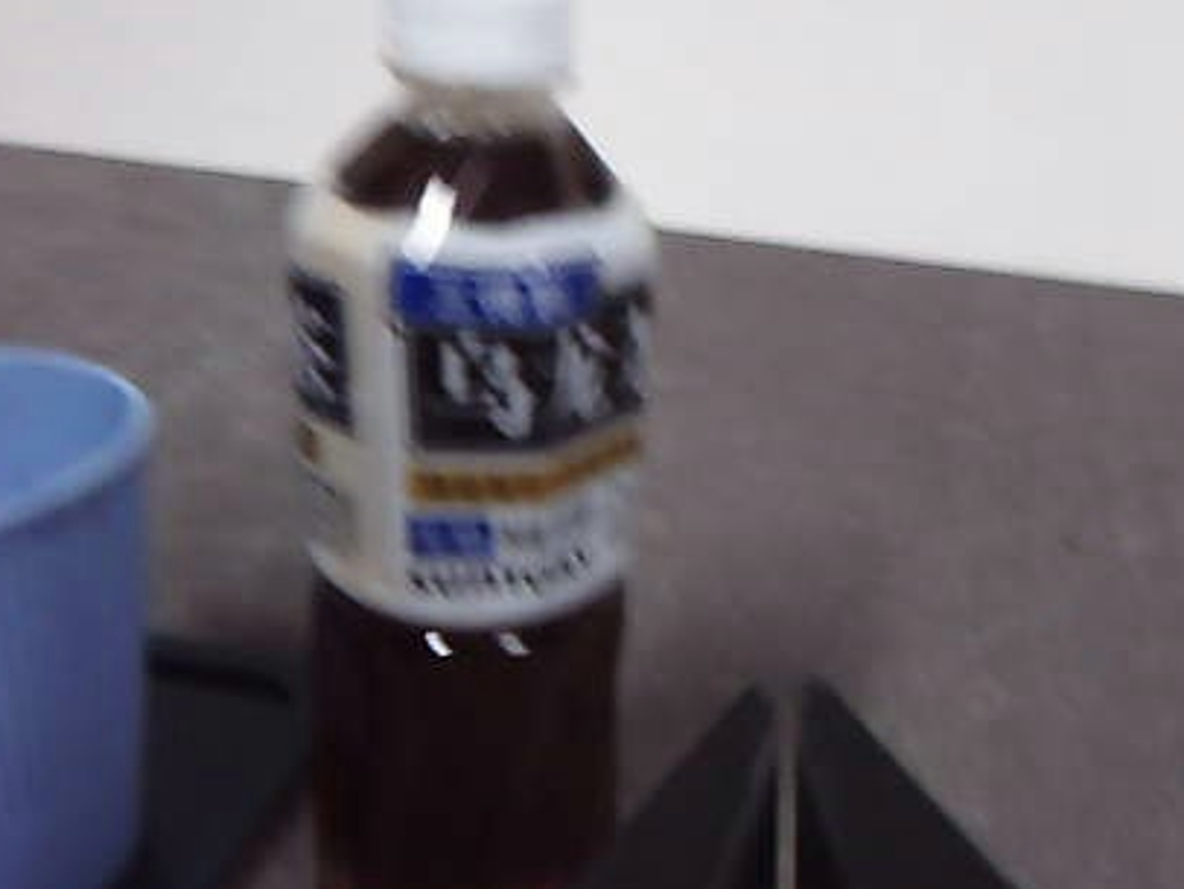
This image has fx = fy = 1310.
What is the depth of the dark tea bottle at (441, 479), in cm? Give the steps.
Real size ~ 5.5 cm
Opposite edges: (310, 479), (634, 479)
Size in the image = 634 - 310 = 324 px
Depth = focal length * real size / size in the image = 1310 * 5.5 / 324 = 22.2 cm
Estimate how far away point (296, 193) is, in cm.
72.7
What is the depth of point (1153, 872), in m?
0.332
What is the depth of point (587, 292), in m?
0.212
